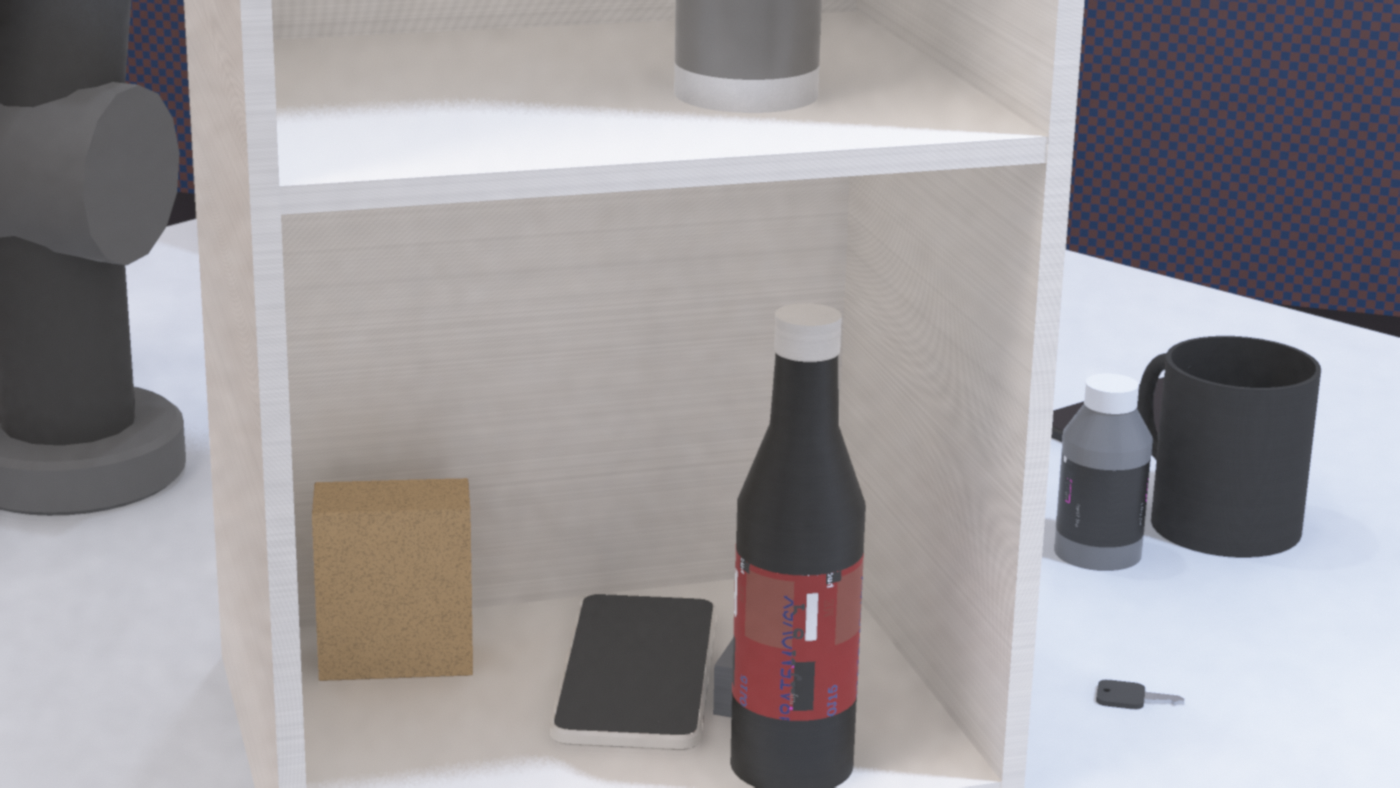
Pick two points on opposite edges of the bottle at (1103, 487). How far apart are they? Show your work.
Actual span: about 11.4 cm
Edges: (1096, 570), (1113, 374)
Apparent span = sqrt((1113 - 1096)^2 + (570 - 374)^2) = 197 px
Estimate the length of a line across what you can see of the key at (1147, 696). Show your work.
Actual span: about 4.5 cm
Edges: (1097, 691), (1184, 701)
Apparent span = sqrt((1184 - 1097)^2 + (701 - 691)^2) = 88 px
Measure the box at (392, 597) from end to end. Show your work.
Actual span: about 10.1 cm
Edges: (390, 480), (395, 677)
Apparent span = sqrt((395 - 390)^2 + (677 - 480)^2) = 197 px
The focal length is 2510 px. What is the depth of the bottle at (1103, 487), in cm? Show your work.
Distance from the camera = focal length * actual span / apparent span = 2510 * 11.4 / 197 = 145.2 cm
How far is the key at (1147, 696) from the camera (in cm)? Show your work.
Distance from the camera = focal length * actual span / apparent span = 2510 * 4.5 / 88 = 128.4 cm
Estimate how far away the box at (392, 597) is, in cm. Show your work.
Distance from the camera = focal length * actual span / apparent span = 2510 * 10.1 / 197 = 128.7 cm
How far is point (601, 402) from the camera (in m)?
1.343
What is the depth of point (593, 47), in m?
1.220
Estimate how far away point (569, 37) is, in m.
1.238
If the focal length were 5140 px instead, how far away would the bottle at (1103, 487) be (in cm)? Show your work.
Distance from the camera = focal length * actual span / apparent span = 5140 * 11.4 / 197 = 297.4 cm
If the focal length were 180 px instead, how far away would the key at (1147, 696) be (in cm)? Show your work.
Distance from the camera = focal length * actual span / apparent span = 180 * 4.5 / 88 = 9.2 cm
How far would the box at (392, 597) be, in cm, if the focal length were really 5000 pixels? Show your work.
Distance from the camera = focal length * actual span / apparent span = 5000 * 10.1 / 197 = 256.3 cm
